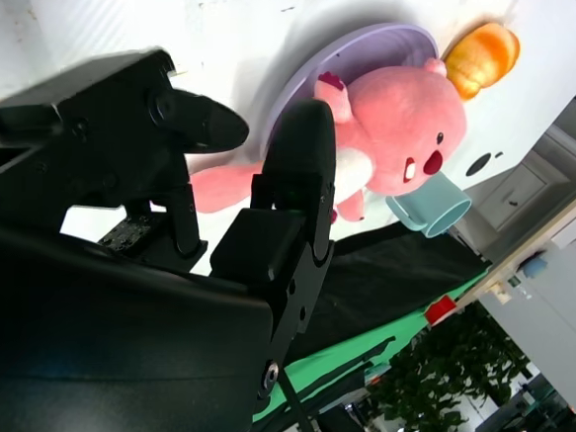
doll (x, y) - (400, 138)
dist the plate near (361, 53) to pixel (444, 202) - 24.8 cm
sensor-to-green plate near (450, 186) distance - Can't see any green plate
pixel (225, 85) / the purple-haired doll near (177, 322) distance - No purple-haired doll visible
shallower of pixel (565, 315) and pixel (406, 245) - Pixel (406, 245)
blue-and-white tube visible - N
